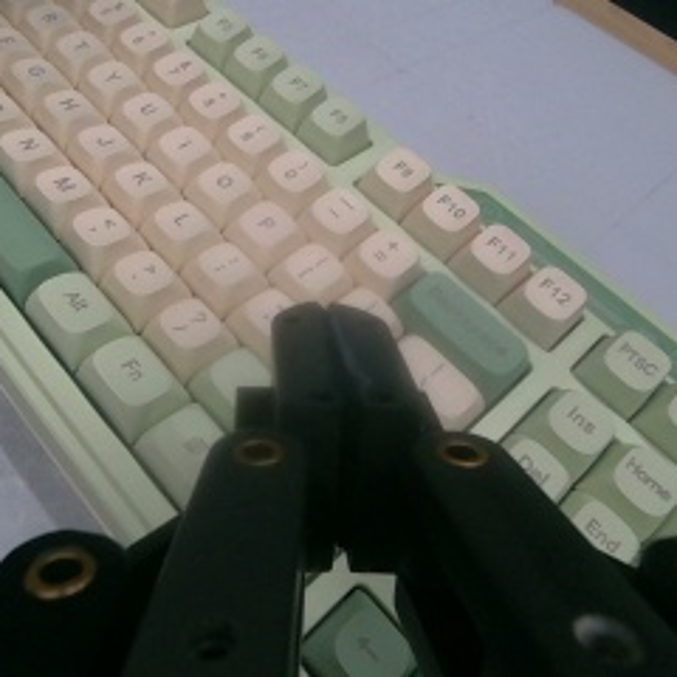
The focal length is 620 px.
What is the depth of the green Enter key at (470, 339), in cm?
15.8
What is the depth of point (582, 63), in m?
0.33
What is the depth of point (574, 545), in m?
0.06
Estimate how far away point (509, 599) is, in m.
0.05
